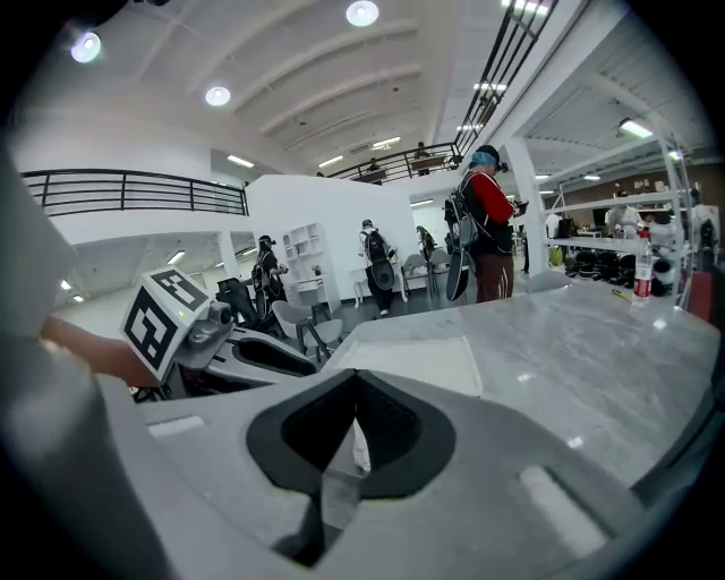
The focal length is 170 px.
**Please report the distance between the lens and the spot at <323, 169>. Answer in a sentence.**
The z-distance from the camera to the spot at <323, 169> is 638 centimeters.

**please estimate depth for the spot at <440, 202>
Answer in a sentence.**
From the lens, the spot at <440, 202> is about 444 centimeters away.

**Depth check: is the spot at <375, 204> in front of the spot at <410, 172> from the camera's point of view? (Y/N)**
Y

